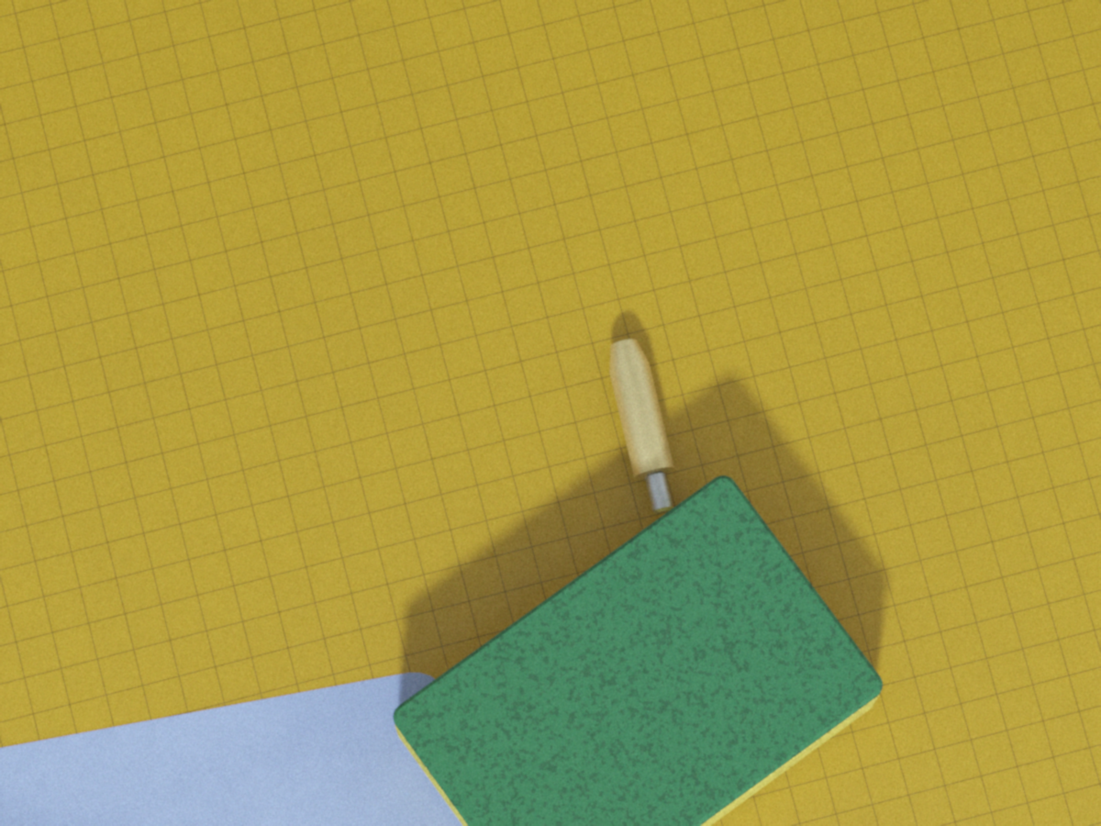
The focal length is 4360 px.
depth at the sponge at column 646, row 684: 113.8 cm
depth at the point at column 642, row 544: 114.5 cm
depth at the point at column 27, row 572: 117.6 cm
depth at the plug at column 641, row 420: 117.3 cm
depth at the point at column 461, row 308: 119.0 cm
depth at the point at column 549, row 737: 113.5 cm
